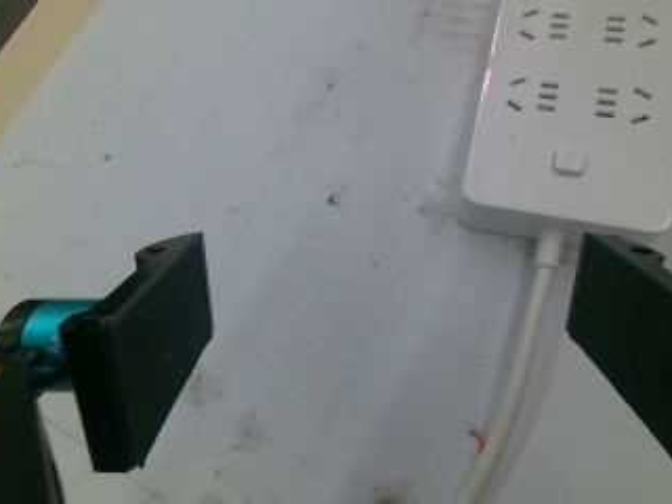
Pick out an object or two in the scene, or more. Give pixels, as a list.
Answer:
- cord [521, 355]

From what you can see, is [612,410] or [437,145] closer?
[612,410]

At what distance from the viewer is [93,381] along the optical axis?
0.070 m

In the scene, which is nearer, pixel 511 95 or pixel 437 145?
pixel 511 95

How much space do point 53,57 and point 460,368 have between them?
364 millimetres

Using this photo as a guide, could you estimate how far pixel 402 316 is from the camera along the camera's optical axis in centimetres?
21.9

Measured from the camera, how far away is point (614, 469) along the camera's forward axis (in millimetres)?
180

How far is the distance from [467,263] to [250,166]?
0.134 metres

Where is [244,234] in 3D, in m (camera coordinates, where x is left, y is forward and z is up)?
(0.050, 0.253, 0.010)

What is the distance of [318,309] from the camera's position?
0.753 feet

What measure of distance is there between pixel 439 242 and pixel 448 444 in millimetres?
94

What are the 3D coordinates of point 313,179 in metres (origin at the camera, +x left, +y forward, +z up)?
(0.012, 0.255, 0.040)

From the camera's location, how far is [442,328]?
0.700ft

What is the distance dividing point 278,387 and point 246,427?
0.077 ft

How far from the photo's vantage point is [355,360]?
217mm

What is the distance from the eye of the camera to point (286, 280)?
23.8cm

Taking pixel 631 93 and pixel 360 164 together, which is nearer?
pixel 631 93

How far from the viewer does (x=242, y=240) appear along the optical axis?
0.252 metres
